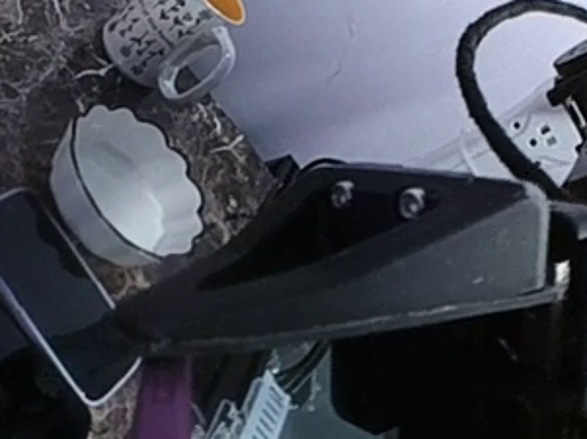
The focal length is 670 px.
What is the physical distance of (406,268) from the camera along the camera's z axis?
11.5 centimetres

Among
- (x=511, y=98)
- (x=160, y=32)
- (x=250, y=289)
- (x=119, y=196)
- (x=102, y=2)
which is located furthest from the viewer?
(x=511, y=98)

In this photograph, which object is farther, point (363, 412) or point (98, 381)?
point (98, 381)

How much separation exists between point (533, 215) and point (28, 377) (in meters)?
0.338

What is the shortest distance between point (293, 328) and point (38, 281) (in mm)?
344

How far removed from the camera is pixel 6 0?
21.23 inches

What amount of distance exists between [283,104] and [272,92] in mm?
21

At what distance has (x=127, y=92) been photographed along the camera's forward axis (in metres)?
0.628

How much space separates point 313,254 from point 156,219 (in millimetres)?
367

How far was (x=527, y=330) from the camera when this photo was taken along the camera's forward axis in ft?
0.479

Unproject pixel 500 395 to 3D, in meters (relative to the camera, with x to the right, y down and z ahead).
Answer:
(0.048, 0.039, 0.144)

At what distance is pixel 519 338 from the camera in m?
0.148

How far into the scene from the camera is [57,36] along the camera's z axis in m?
0.578

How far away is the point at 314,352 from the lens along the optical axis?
26.81 inches

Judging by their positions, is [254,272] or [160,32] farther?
[160,32]

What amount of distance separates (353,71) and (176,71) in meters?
0.250

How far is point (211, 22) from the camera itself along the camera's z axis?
23.31 inches

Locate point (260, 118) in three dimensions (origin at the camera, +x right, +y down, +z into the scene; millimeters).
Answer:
(-41, -130, 857)

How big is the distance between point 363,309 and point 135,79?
1.870 ft

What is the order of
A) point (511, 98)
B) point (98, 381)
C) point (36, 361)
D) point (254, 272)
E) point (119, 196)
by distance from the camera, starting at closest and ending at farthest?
point (254, 272), point (36, 361), point (98, 381), point (119, 196), point (511, 98)

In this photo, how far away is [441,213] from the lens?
0.402 ft

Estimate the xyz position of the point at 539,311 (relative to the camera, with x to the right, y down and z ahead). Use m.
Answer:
(0.056, 0.019, 0.143)

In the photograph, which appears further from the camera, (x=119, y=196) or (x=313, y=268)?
(x=119, y=196)
